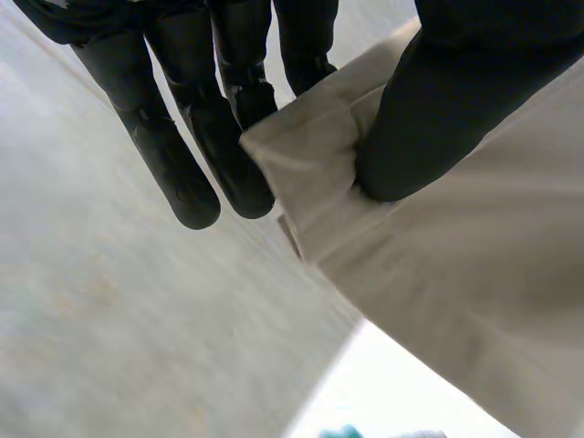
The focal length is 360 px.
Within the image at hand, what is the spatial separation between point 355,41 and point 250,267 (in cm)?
60.3

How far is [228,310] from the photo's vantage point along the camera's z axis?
652 millimetres

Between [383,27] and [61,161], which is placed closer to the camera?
[61,161]

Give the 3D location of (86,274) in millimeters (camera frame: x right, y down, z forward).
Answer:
(-345, 87, 595)

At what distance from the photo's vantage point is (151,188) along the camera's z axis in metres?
0.654

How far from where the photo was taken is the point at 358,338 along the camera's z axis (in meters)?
0.680

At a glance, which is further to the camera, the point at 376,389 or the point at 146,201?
the point at 146,201

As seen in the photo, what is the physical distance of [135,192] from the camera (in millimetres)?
644

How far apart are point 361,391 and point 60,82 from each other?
739mm

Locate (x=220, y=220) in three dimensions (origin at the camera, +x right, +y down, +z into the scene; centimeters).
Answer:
(-13.8, -0.3, 68.1)

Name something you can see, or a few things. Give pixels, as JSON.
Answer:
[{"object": "tan cloth", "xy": [475, 274]}]

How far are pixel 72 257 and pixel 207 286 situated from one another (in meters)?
0.227

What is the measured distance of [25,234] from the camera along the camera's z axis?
0.579 meters

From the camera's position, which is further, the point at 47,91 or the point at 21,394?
the point at 47,91

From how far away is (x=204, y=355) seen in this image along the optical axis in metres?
0.626

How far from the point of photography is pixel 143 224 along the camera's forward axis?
0.638m

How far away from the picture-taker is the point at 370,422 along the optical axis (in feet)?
1.543

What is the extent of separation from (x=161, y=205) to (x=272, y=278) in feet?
0.807
